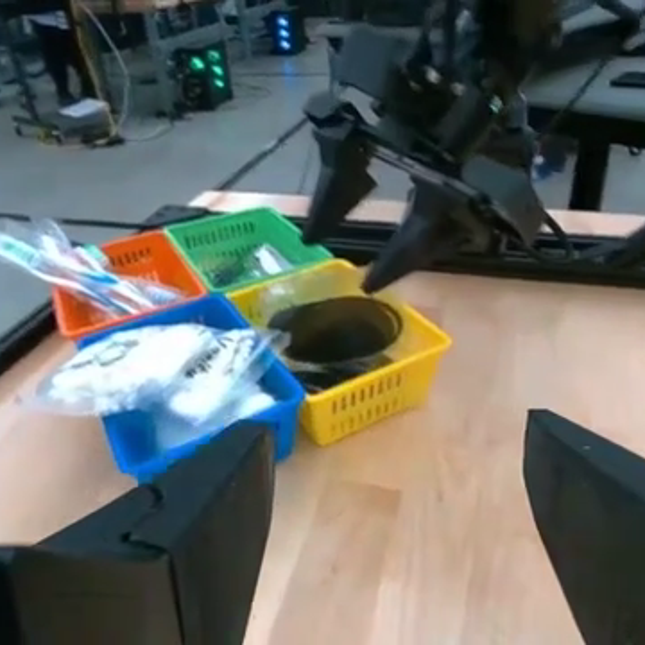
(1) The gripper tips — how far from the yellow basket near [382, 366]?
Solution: 288mm
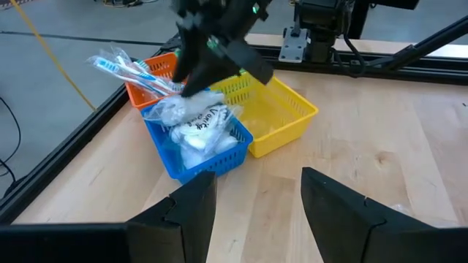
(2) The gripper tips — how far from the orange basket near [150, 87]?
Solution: 377mm
